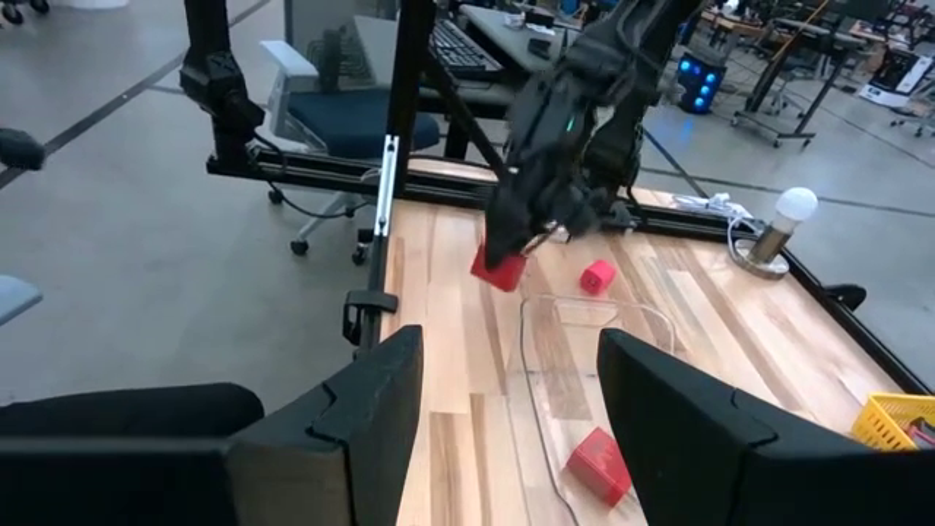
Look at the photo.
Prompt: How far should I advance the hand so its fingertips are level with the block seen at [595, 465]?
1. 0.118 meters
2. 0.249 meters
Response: 2. 0.249 meters

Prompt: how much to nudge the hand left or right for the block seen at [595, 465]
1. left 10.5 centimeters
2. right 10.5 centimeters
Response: 2. right 10.5 centimeters

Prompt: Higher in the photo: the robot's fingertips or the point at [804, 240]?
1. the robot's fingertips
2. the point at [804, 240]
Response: 2. the point at [804, 240]

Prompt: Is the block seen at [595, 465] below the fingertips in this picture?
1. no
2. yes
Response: 2. yes

